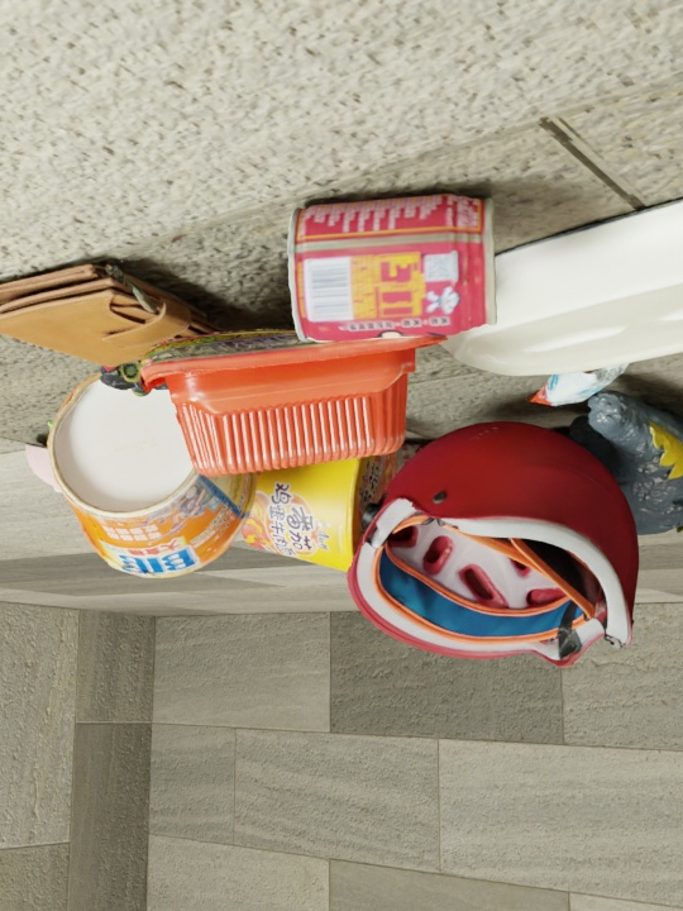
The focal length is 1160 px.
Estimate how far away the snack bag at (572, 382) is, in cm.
79.9
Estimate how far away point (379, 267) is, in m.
0.523
